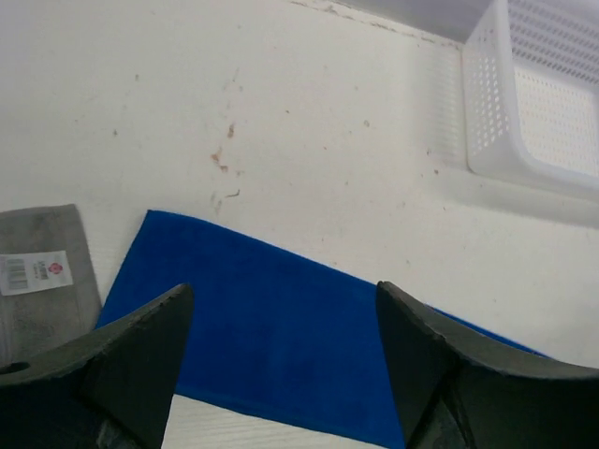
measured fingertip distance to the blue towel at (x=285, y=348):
21.3 centimeters
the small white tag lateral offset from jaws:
left by 19.8 centimeters
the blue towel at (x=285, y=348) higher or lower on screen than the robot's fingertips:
lower
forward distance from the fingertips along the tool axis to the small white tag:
7.9 centimeters
